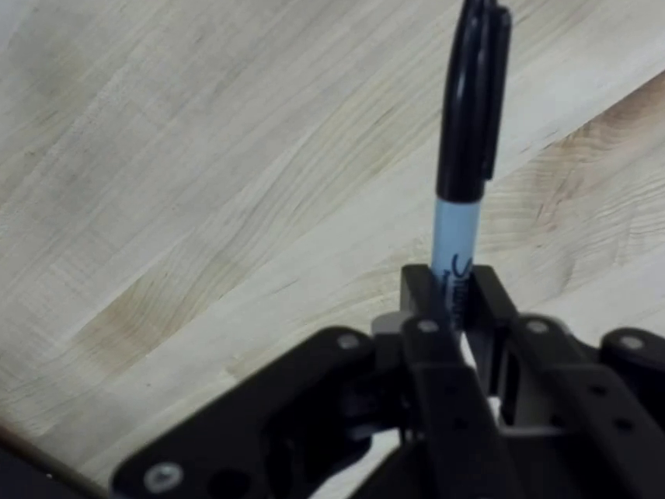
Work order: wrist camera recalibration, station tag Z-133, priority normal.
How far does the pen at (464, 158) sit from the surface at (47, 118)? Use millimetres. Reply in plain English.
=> It's about 243 mm.
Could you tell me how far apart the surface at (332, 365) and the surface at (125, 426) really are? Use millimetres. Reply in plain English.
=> Somewhere around 381 mm.
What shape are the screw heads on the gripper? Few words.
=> Small and round
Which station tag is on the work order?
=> The station tag is Z-133.
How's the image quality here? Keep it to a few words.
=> Slightly blurry, soft detail
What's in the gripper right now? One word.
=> Marker
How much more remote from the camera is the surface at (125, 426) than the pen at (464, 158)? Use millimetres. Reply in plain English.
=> It's 298 mm farther away.
